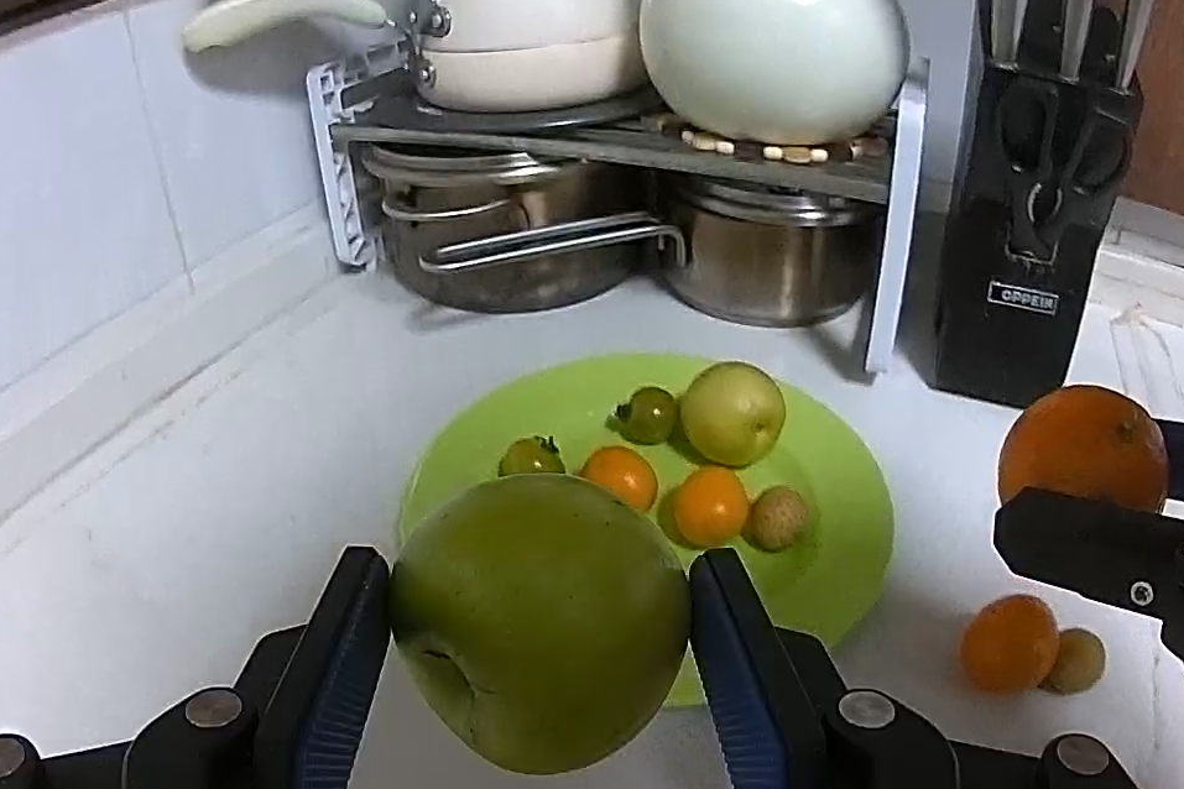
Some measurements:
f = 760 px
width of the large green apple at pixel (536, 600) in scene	4.4 cm
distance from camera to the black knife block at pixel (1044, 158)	30.6 cm
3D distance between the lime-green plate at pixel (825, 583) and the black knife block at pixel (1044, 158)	23.3 cm
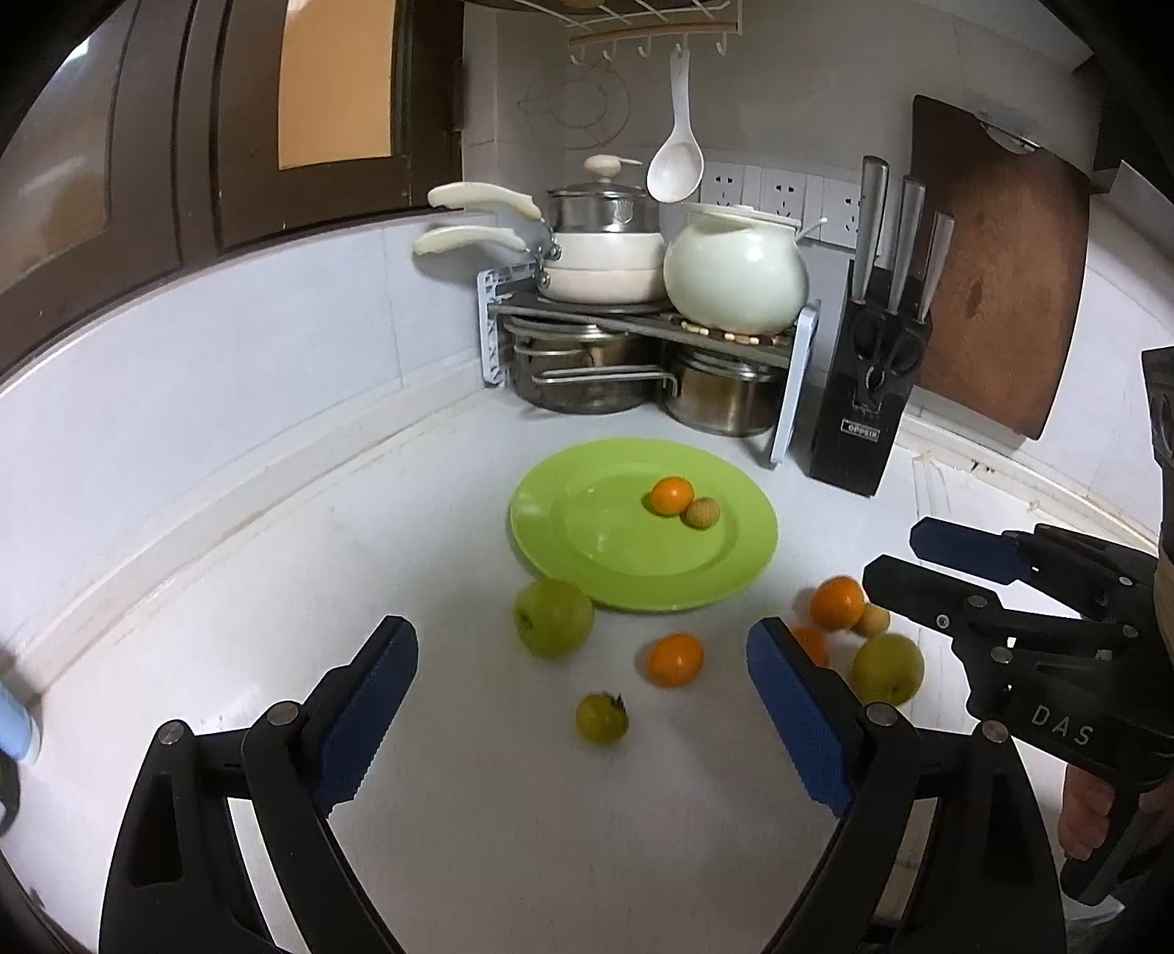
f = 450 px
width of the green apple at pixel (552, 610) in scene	4.7 cm
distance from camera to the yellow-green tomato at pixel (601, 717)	21.8 cm
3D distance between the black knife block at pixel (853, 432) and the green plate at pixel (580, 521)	29.1 cm
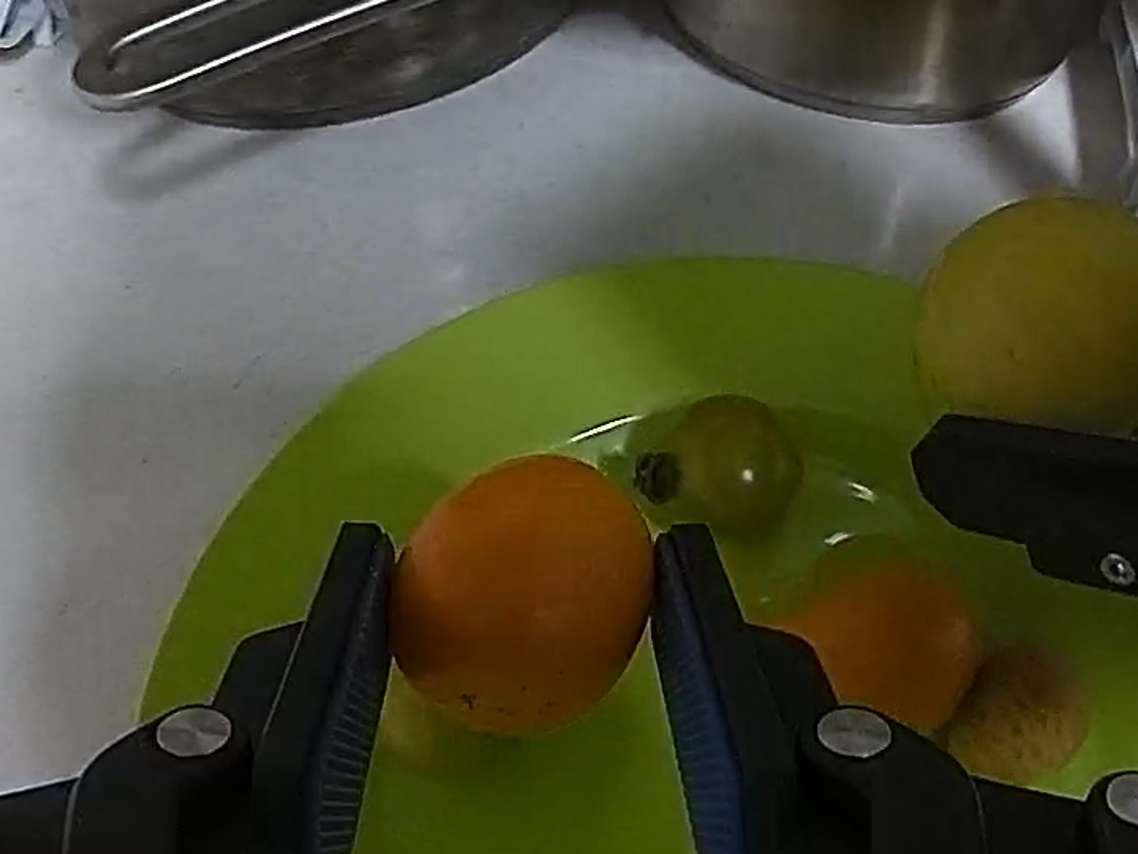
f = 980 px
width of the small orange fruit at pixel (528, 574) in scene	2.8 cm
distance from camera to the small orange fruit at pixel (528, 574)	10.0 cm
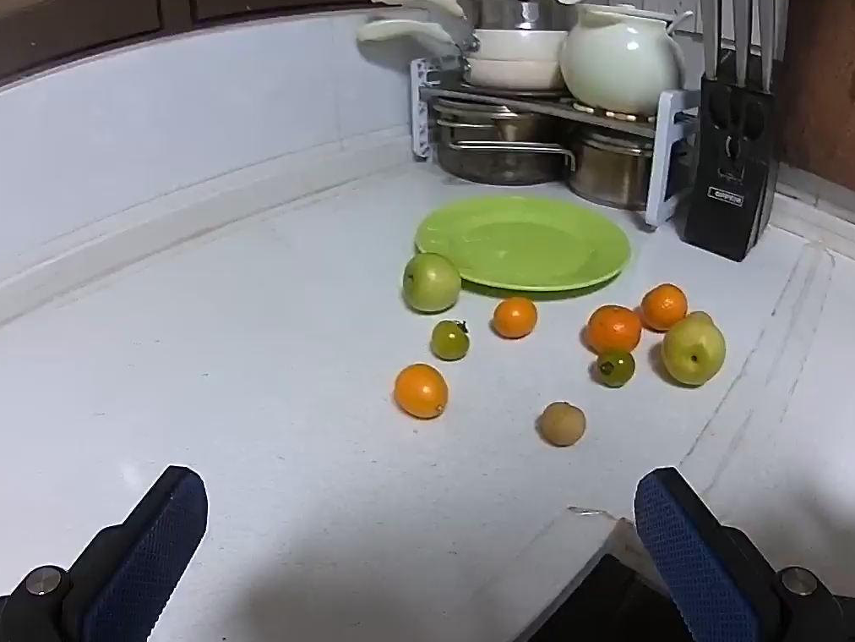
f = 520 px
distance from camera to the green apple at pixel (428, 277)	42.1 cm
